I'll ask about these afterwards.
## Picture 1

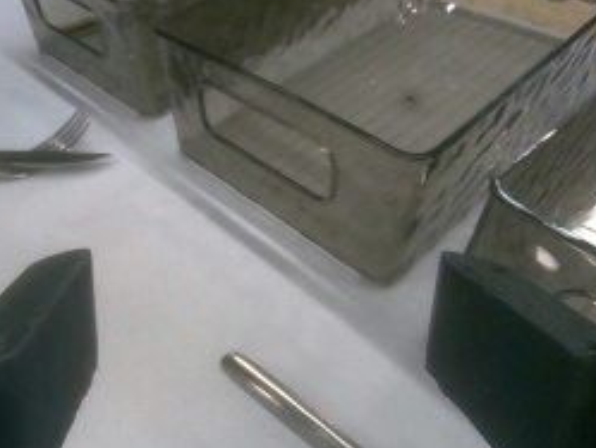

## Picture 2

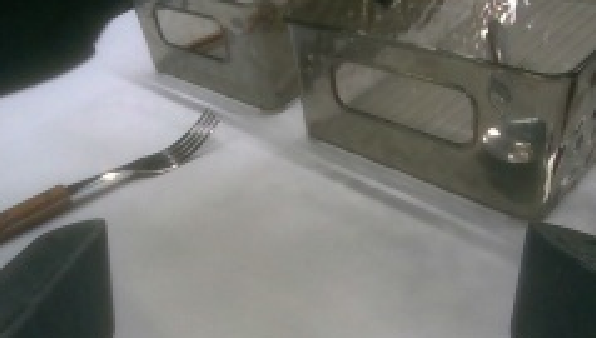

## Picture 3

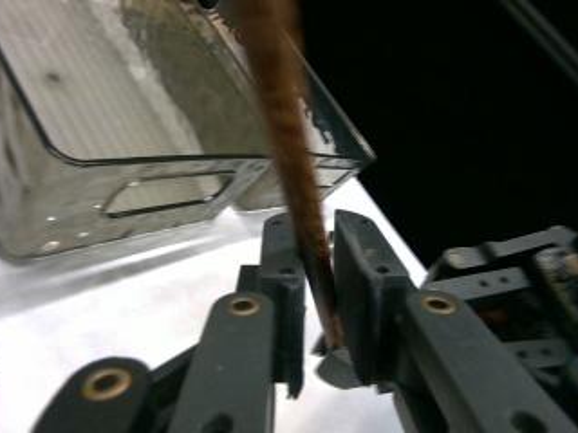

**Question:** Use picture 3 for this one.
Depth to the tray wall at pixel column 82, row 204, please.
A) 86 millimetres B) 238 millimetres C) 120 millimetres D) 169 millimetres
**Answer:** D

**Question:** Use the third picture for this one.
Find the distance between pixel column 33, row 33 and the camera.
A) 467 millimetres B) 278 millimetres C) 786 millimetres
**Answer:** B

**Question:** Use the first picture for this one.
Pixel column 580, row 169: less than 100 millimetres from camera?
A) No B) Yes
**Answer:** A

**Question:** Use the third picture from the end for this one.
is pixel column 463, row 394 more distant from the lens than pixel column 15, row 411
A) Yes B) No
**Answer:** A

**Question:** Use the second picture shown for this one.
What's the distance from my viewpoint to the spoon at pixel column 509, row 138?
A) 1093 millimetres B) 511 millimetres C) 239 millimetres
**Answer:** C

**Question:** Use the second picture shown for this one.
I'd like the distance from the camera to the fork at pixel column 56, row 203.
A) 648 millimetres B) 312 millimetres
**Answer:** B

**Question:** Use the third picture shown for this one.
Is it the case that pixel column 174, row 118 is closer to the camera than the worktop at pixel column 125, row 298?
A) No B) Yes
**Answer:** A

